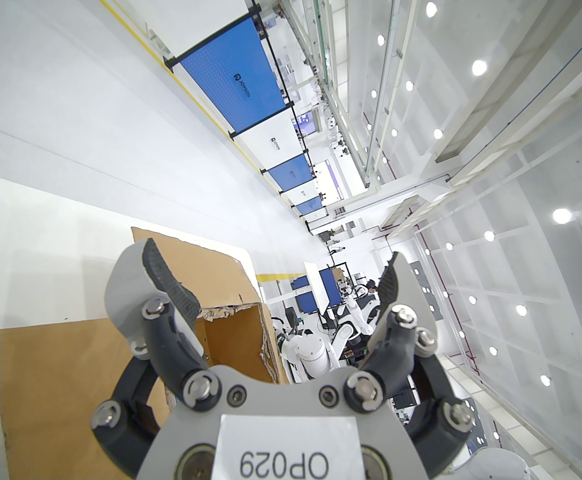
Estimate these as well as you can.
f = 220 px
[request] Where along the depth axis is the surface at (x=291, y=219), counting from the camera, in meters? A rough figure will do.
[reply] About 6.16 meters.
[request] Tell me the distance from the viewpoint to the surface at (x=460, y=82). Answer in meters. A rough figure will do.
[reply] Approximately 3.44 meters.
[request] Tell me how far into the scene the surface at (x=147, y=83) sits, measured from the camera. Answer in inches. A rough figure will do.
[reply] It's 72 inches away.
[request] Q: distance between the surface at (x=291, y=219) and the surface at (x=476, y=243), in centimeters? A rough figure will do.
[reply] Looks like 476 centimeters.
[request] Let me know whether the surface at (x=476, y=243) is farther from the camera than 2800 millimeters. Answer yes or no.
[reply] yes
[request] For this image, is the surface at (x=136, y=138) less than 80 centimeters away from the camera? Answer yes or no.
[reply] no
